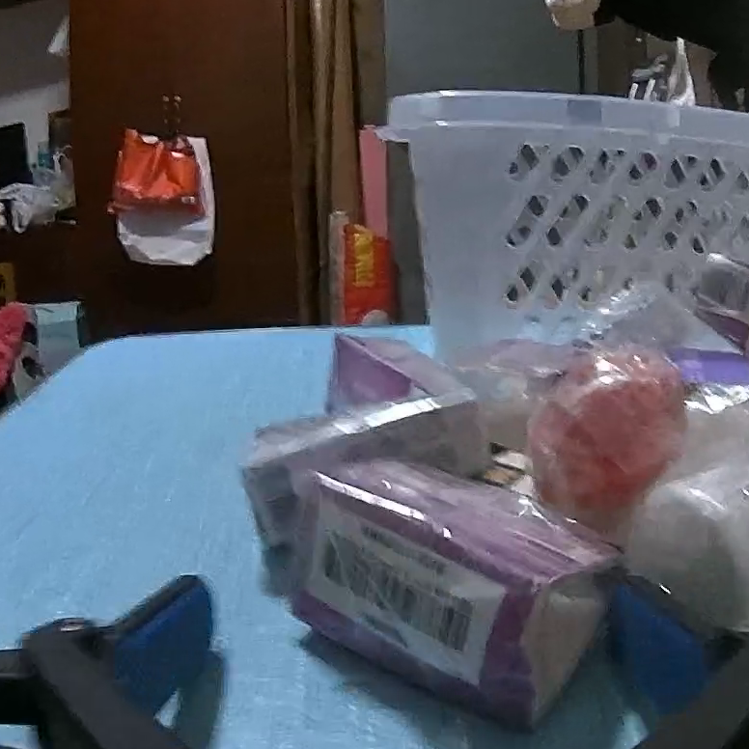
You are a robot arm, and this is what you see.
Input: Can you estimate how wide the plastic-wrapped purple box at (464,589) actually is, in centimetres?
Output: 4.3 centimetres.
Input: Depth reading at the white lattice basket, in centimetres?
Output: 28.0 centimetres.
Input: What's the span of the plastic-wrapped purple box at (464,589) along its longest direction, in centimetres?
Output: 6.4 centimetres.
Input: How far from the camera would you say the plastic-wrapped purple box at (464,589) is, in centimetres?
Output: 12.7 centimetres.
